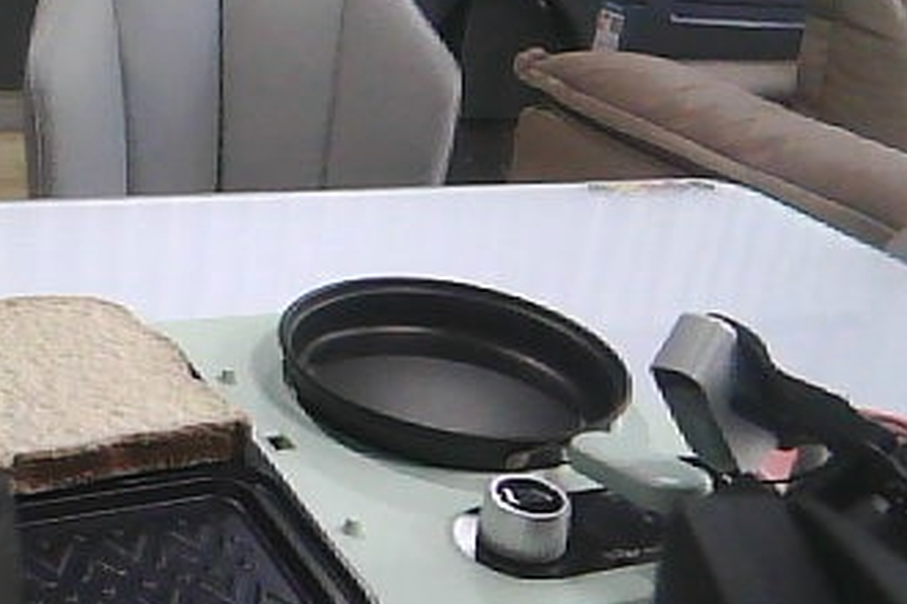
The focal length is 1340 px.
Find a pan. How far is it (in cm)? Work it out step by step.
Position in the image: (443, 372)
Edges: (278, 340), (623, 409)
Apparent size = √((623 − 278)² + (409 − 340)²) = 352 px
Actual size ≈ 15.8 cm
Depth = focal length × actual size / apparent size = 1340 × 15.8 / 352 = 60.1 cm
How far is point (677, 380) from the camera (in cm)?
43.7
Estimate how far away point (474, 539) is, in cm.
50.8
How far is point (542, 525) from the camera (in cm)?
49.7
